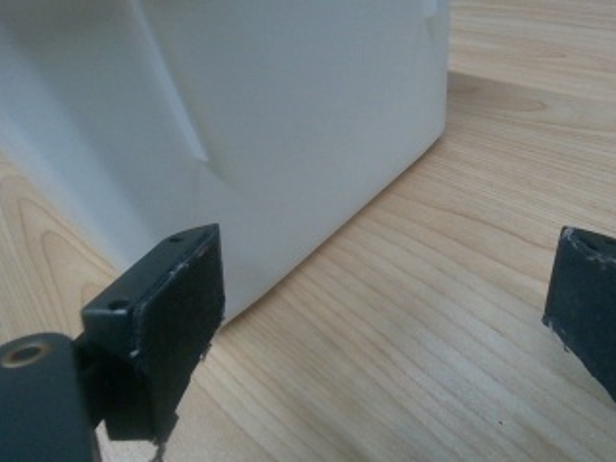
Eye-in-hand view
> Are the camera and point (x=233, y=409) separated by more than 21cm? True or false?
False
> Work out how far point (x=2, y=245) is from the camera's viewpoint. In centimeters, please.
22.7cm
> 20cm: is point (x=459, y=256) farther than that from the camera? True or false?
False
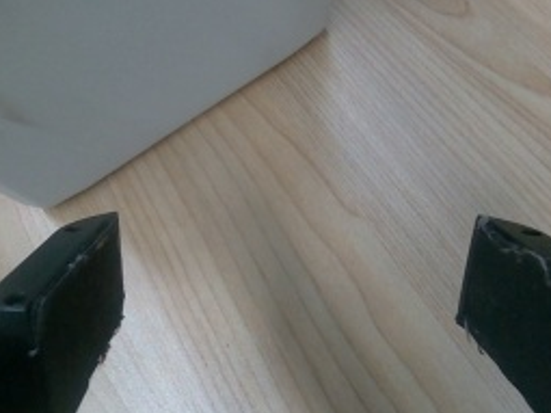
> Are the camera and point (x=9, y=65) separated by more than 22cm? True or false?
False
> Work out how far point (x=405, y=76) is from the camera's viewpoint. In centimeters, please.
20.4cm
> 4cm: is point (x=22, y=314) farther than that from the camera? True or false?
True
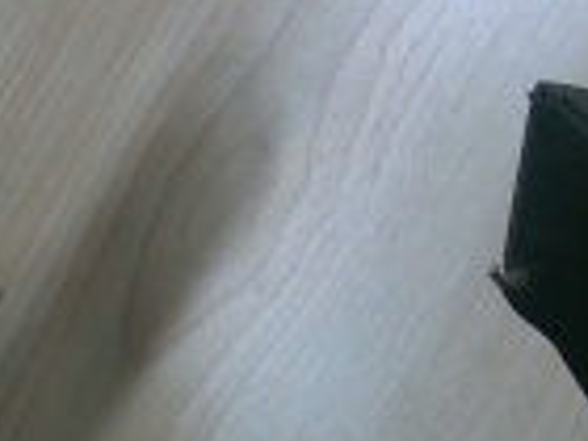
> Are the camera and point (x=556, y=14) separated by more than 41cm? True or false?
False
> Work out how far point (x=165, y=123) is from the camera's viewpoint. In centimeters, please.
15.6cm
> 10cm: is point (x=413, y=216) farther than that from the camera? True or false?
True
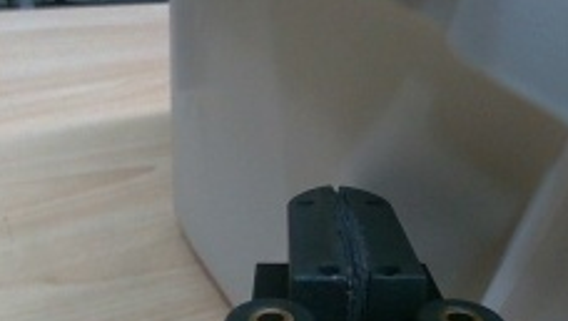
> Are the camera and point (x=280, y=33) separated by more than 20cm? True or false?
False
> Work out how far point (x=190, y=53) is from the camera's viewpoint. In centimeters, please.
16.7cm
> 20cm: is point (x=220, y=85) farther than that from the camera? True or false?
False
